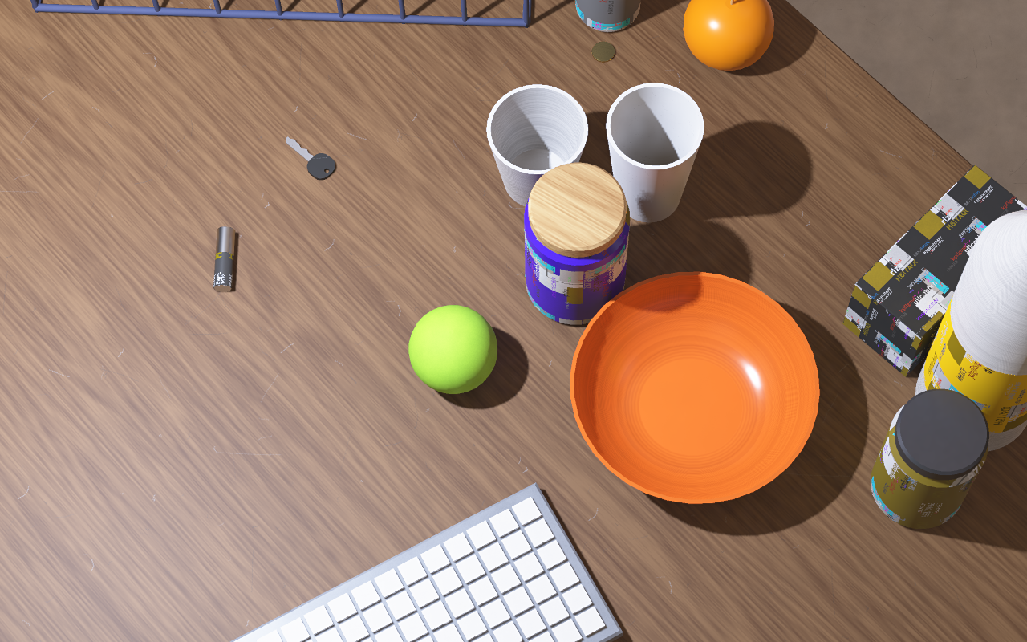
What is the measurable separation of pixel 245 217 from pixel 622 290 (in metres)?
0.304

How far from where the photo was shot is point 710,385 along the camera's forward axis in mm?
1658

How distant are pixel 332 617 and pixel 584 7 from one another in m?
0.536

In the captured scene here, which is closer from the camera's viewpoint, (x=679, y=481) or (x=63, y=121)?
(x=679, y=481)

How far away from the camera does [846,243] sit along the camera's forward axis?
1.708m

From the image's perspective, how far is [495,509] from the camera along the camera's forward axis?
1.611 metres

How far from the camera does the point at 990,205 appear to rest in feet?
5.363

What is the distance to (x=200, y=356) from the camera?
1.677 m

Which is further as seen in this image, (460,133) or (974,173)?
(460,133)

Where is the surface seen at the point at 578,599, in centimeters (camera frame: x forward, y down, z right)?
(158.0, 20.1, 4.7)

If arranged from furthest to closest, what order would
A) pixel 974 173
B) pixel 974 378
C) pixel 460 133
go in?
pixel 460 133, pixel 974 173, pixel 974 378

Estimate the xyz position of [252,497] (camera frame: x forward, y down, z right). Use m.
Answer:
(1.632, 0.131, -0.195)

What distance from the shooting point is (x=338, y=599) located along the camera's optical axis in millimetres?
1583

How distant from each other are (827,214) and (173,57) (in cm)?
54.4

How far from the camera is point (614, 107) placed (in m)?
1.631

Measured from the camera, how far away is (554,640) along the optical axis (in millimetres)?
1571

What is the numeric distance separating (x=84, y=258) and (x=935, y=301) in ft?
2.150
